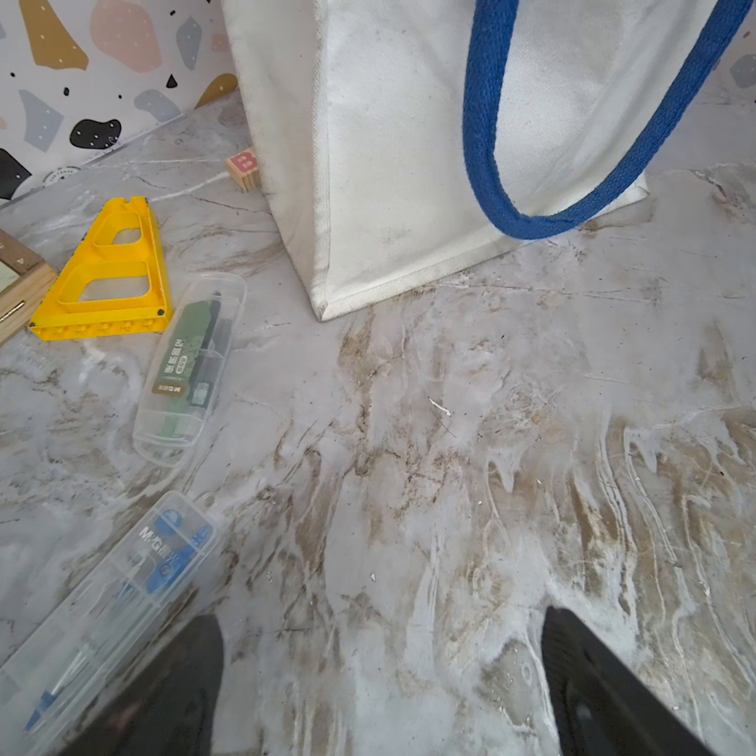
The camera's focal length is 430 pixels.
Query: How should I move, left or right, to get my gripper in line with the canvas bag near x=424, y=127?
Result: Right!
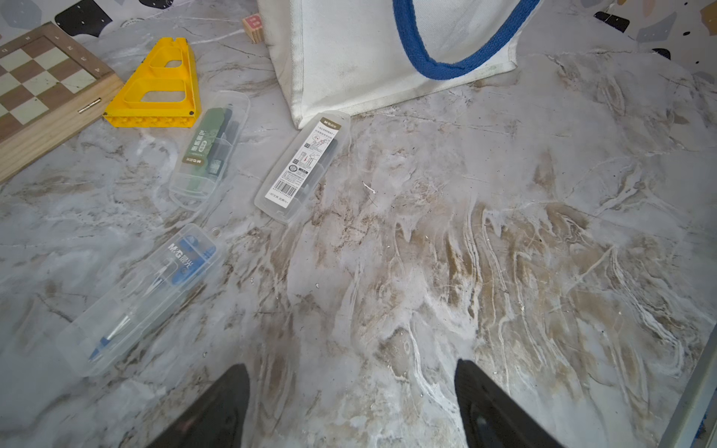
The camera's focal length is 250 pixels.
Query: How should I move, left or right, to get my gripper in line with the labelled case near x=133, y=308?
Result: Left!
